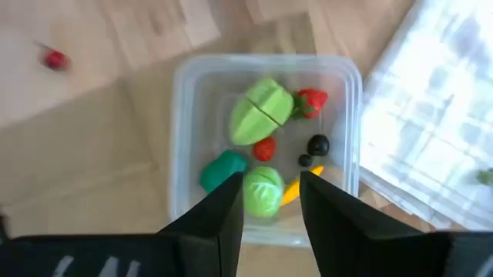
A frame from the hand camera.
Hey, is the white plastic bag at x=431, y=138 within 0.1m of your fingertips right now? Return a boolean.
False
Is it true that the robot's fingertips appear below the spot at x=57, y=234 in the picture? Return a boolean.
False
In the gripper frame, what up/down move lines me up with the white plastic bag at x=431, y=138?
Down by 0.035m
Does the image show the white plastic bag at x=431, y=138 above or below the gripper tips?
Above
